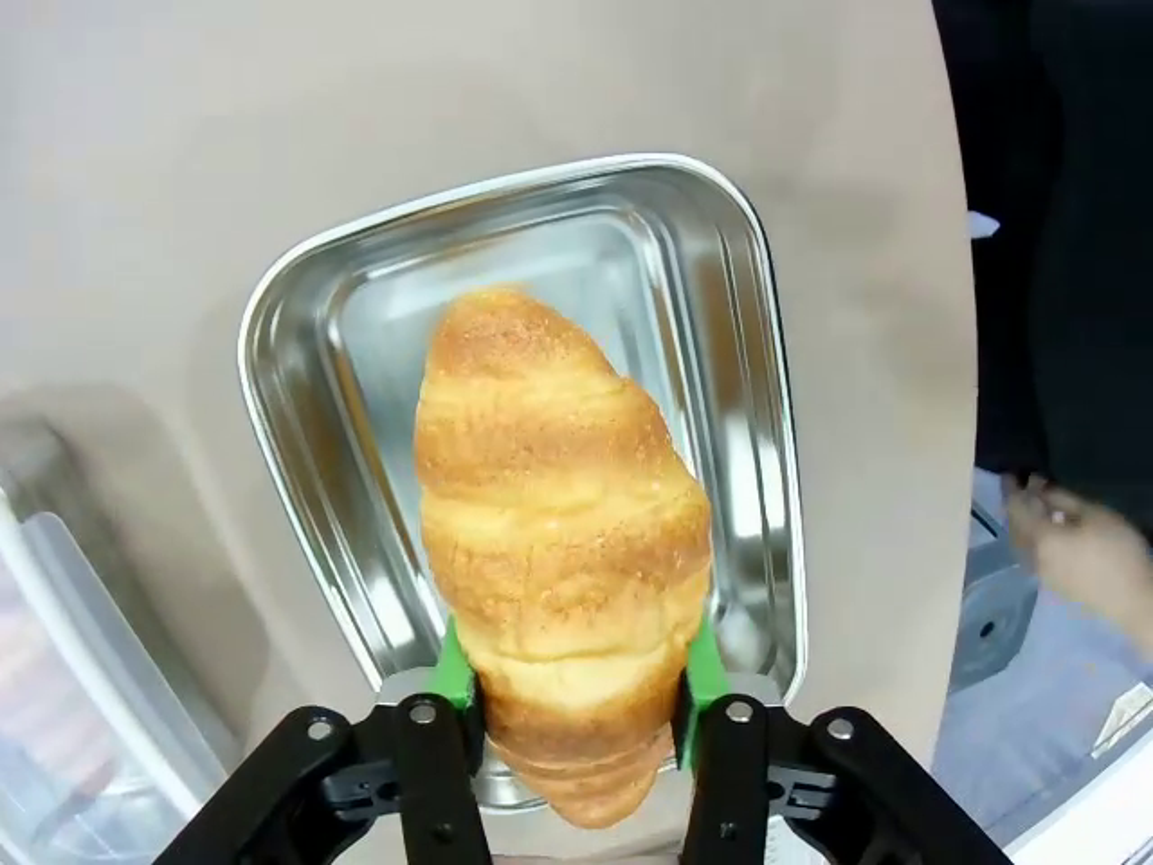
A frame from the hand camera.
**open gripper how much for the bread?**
5.1 centimeters

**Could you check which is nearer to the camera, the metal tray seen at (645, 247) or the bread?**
The bread

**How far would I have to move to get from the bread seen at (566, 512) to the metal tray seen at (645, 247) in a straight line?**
11.4 centimeters

